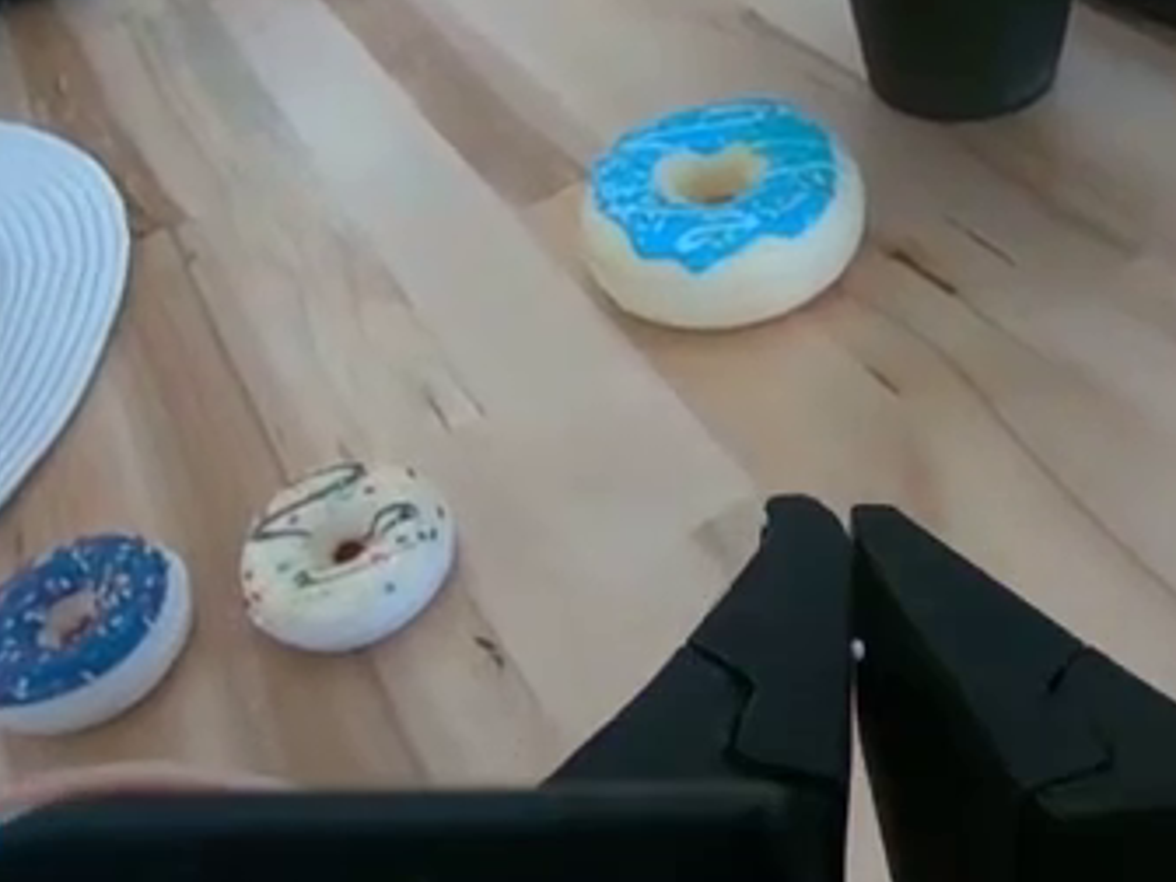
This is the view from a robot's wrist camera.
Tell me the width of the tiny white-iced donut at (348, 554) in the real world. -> Around 4.8 cm.
